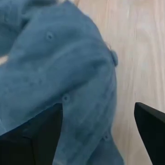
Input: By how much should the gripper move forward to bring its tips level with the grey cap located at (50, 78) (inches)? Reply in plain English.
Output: Estimated 1.1 inches.
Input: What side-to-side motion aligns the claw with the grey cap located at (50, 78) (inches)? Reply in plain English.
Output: About 1.5 inches to the left.
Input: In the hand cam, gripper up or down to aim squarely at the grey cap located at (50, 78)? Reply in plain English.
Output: The gripper should go up.
